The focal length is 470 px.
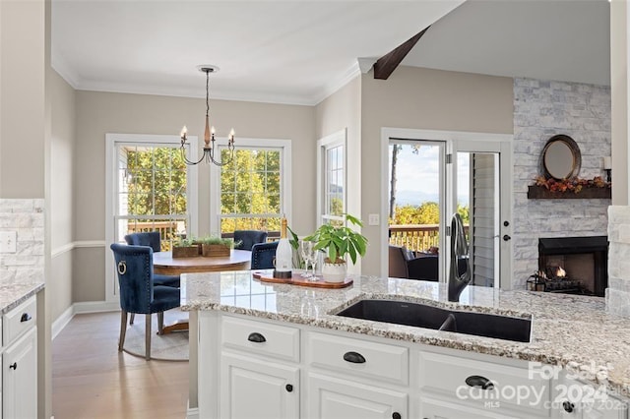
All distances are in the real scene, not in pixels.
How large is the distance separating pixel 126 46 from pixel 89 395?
2956 mm

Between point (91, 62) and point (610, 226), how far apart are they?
4.73m

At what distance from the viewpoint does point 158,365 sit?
3.75m

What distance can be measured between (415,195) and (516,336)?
10.5 feet

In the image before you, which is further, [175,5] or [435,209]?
[435,209]

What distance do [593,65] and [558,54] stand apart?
0.55 meters

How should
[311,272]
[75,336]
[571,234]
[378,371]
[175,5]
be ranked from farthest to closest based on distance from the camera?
[571,234], [75,336], [175,5], [311,272], [378,371]

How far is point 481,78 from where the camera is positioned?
510 centimetres

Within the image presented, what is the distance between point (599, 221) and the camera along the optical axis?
18.4 ft

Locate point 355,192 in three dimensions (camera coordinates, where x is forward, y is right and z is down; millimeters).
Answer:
(4785, 420, -177)

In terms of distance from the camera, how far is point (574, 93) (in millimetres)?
5406

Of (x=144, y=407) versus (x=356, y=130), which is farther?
(x=356, y=130)

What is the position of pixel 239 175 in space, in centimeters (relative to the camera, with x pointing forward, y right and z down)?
(606, -98, -44)

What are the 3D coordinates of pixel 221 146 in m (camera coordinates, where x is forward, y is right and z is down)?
(5.88, -1.18, -0.80)

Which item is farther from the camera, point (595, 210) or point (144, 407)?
point (595, 210)

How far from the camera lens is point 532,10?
413 centimetres

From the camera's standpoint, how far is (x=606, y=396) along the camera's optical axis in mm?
1241

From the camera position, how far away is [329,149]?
5.91 m

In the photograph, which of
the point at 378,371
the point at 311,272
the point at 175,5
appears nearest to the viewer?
the point at 378,371

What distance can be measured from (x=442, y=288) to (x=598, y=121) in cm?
442

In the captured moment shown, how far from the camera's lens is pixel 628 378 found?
121 cm

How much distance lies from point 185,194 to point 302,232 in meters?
1.59

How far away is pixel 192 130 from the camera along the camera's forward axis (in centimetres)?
578
